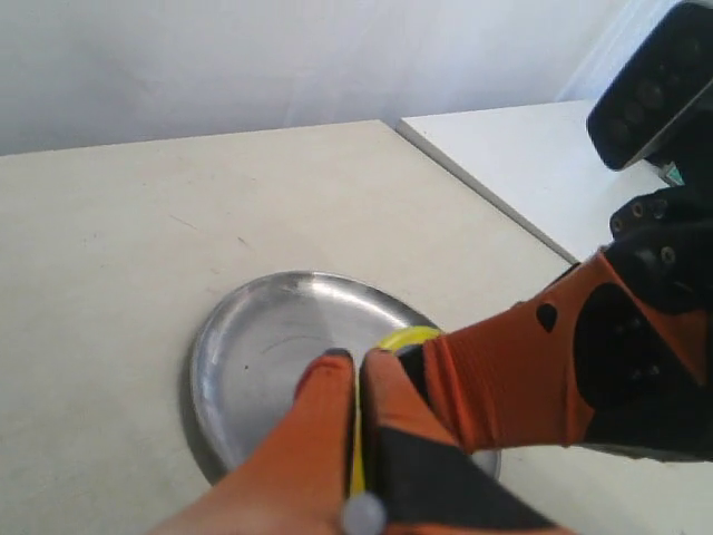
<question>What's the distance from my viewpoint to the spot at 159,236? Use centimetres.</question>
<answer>50.4cm</answer>
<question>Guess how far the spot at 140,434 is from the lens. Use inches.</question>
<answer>14.1in</answer>
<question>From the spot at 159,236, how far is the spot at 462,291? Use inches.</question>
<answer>13.0in</answer>
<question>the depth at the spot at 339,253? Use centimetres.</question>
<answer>58.8cm</answer>
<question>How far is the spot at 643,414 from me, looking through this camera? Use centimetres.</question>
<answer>17.2cm</answer>
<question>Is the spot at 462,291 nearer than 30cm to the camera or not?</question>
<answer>no</answer>
